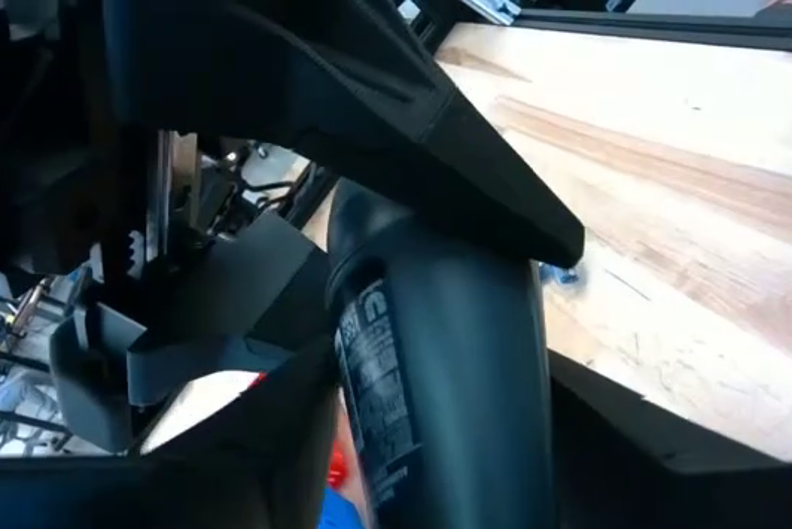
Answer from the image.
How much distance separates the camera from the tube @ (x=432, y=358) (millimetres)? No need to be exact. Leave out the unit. 70
